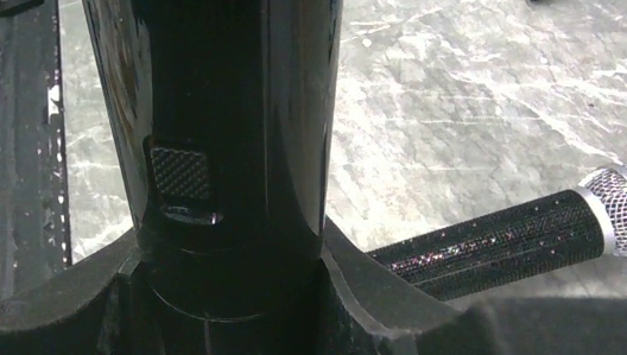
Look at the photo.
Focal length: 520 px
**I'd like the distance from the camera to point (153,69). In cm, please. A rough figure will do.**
7

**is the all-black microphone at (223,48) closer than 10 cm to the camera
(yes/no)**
Yes

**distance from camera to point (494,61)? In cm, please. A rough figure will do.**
37

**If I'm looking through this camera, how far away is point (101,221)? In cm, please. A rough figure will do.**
37

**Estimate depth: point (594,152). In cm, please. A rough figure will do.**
34

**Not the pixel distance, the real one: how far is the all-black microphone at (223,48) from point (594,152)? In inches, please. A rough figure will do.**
13

